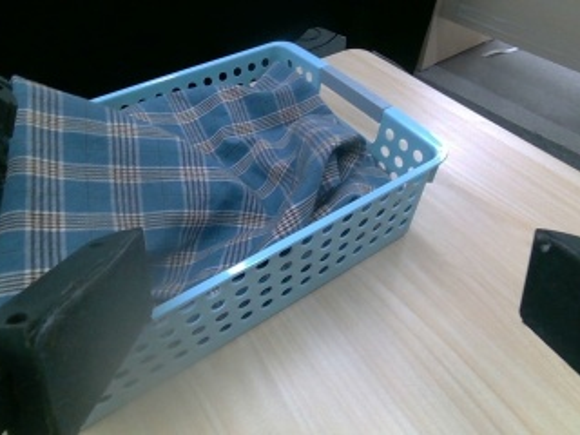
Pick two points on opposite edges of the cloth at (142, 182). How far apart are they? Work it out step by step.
True size ≈ 20.9 cm
Endpoints: (2, 200), (368, 154)
Size in pixels = √((368 − 2)² + (200 − 154)²) = 369 px
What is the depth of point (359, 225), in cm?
25.9
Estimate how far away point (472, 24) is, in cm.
147.4
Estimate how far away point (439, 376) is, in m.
0.242
